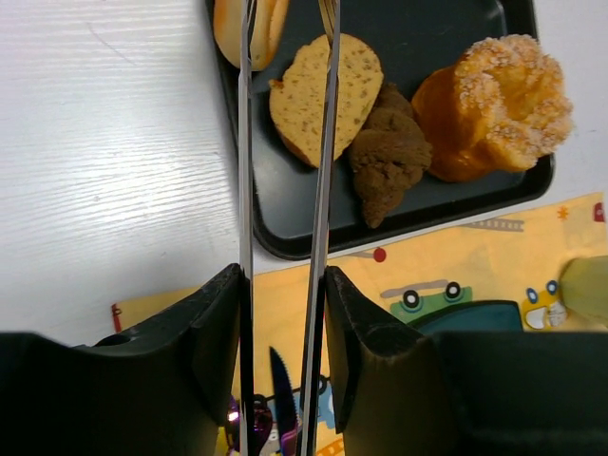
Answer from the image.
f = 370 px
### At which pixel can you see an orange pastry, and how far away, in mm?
(495, 104), 283 mm

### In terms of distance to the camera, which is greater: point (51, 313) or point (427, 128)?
Point (427, 128) sits farther back.

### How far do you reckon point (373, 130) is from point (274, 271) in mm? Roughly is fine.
About 141 mm, straight-line.

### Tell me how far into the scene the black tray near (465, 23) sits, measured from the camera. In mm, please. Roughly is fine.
Estimated at 379 mm.

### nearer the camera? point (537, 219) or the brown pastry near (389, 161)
Should be the brown pastry near (389, 161).

